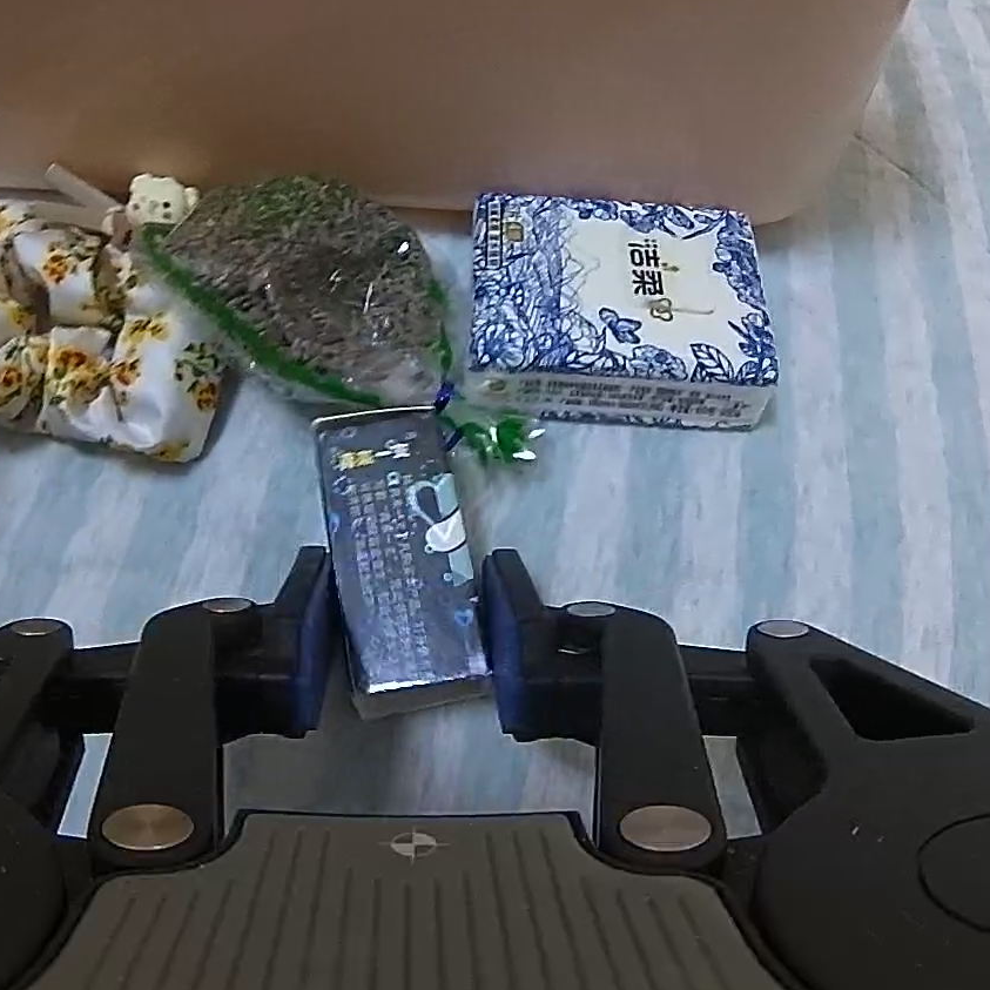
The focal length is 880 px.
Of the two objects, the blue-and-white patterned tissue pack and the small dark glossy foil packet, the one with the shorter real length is the small dark glossy foil packet.
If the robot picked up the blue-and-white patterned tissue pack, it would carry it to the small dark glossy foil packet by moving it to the left in the frame.
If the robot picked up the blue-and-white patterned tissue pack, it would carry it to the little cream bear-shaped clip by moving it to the left in the frame.
